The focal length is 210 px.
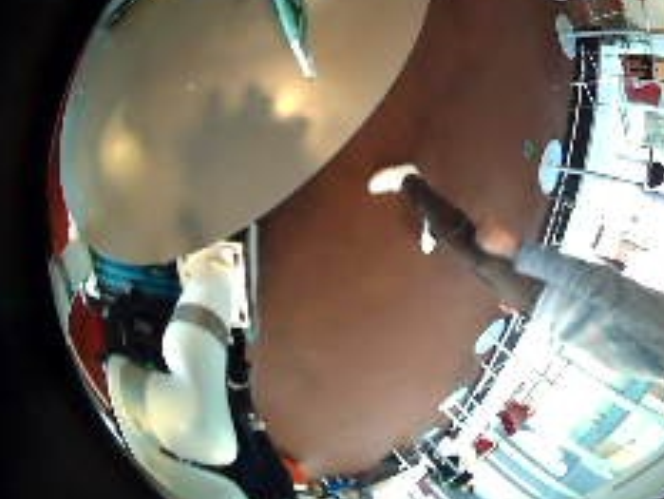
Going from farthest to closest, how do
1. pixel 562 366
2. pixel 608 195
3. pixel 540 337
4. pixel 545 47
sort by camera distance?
pixel 540 337
pixel 562 366
pixel 608 195
pixel 545 47

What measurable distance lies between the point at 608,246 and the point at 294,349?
10.318 ft

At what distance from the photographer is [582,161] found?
107.9 cm

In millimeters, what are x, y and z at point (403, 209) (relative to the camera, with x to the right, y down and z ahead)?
(412, -235, 1219)

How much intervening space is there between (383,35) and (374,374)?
86.61 inches

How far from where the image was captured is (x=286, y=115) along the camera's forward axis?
259 mm

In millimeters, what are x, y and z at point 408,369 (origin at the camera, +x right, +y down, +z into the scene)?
(660, 1236, 1969)

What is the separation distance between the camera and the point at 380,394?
6.678ft

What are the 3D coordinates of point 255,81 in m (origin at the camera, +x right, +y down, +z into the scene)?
(-0.120, -0.199, 0.234)

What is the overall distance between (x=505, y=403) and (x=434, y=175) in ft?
11.18

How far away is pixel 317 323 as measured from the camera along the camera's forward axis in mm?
1442

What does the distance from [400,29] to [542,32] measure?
2352 millimetres

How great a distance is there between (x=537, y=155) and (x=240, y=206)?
2295mm

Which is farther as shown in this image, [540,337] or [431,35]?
[540,337]

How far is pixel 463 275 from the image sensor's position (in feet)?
5.19

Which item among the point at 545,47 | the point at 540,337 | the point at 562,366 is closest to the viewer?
the point at 545,47

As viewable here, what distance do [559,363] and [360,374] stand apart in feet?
7.75

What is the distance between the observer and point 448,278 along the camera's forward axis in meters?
1.55

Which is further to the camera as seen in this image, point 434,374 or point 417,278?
point 434,374

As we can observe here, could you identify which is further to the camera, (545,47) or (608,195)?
(608,195)

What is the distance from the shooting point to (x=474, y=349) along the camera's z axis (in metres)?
2.27

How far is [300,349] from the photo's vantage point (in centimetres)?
149.8

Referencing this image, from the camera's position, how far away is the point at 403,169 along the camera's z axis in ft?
3.33
